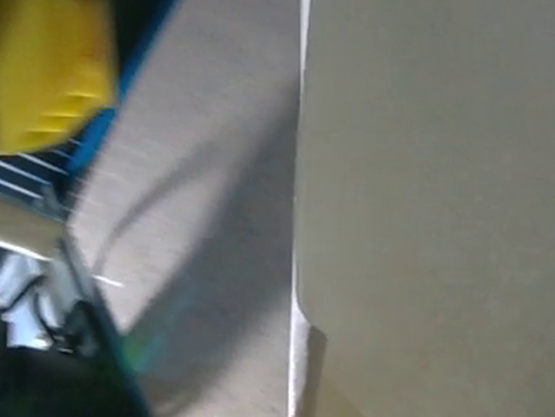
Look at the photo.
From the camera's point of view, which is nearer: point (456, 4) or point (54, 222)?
Point (456, 4)
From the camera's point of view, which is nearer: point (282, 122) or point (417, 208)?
Point (417, 208)
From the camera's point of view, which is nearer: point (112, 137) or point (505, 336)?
Point (505, 336)
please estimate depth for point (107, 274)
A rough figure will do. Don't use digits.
Fifty-four centimetres
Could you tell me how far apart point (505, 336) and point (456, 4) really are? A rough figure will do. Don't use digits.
Twelve centimetres
